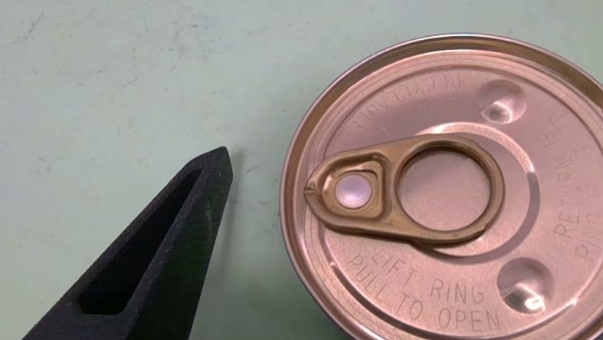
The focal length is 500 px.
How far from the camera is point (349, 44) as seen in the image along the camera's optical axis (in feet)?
0.49

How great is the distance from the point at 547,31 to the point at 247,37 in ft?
0.30

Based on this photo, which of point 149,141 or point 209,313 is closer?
point 209,313

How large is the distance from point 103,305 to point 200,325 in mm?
44

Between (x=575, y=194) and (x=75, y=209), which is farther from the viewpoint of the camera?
(x=75, y=209)

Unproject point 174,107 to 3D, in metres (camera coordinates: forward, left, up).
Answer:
(0.154, 0.037, 0.018)

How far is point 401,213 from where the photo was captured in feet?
0.29

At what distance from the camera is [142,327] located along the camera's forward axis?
0.257 ft

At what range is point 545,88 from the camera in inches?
3.53

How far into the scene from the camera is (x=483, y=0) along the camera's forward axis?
14.6 centimetres

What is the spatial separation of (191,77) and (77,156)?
39 millimetres

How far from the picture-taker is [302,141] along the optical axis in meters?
0.10

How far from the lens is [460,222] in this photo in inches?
3.38

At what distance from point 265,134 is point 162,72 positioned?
4.2cm

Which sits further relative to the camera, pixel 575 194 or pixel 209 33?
pixel 209 33

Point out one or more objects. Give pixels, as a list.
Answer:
- pull ring [411,189]

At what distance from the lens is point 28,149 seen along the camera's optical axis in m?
0.16

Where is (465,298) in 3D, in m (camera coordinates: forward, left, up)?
(0.080, -0.027, -0.021)
